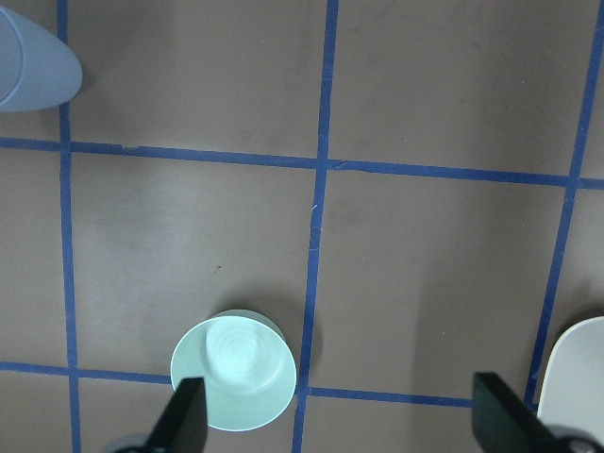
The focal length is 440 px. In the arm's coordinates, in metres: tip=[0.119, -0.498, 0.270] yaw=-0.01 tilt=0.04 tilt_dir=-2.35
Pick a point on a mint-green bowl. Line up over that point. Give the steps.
Mint-green bowl: at (238, 349)
Spot straight below the gripper: (324, 246)
Offset right in the image ~ -0.090 m
Offset up in the image ~ -0.108 m
Image right, in the arm's axes = (cos(yaw), sin(yaw)) = (cos(-0.01), sin(-0.01)) = (1.000, -0.010)
Image up, in the arm's axes = (-sin(yaw), cos(yaw)) = (0.010, 1.000)
Move = offset right * image right + offset up * image up = -0.090 * (1.000, -0.010) + (-0.108) * (0.010, 1.000) = (-0.091, -0.107) m
Goal = tip + move = (0.119, -0.498) + (-0.091, -0.107) = (0.028, -0.605) m
Length of the move = sqrt((-0.091)**2 + (-0.107)**2) = 0.140 m
Already lined up (within 0.02 m)? 0.140 >= 0.02, so no
